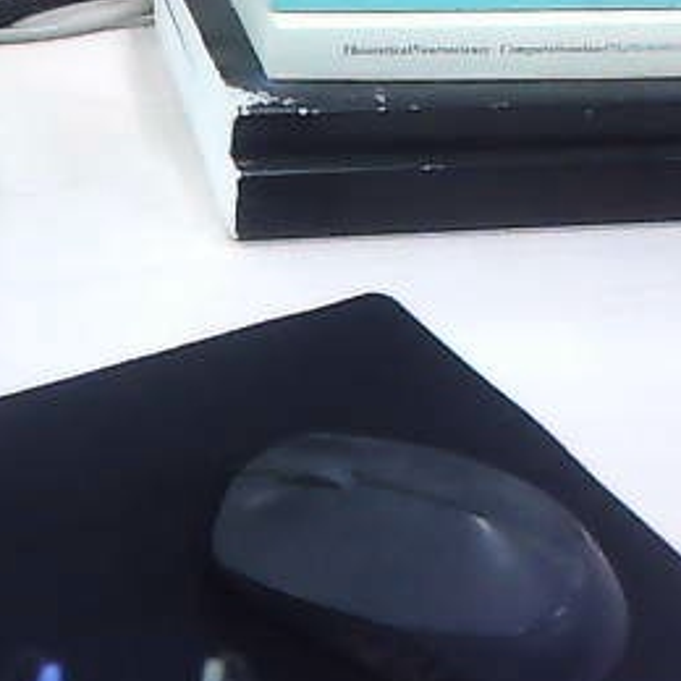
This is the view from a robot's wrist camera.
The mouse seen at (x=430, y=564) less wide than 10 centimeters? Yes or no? yes
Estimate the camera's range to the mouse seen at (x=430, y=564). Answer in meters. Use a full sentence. Looking through the camera, the mouse seen at (x=430, y=564) is about 0.262 meters away.
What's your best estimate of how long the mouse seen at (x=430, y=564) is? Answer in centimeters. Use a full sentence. The estimate for the length of the mouse seen at (x=430, y=564) is 9.6 centimeters.
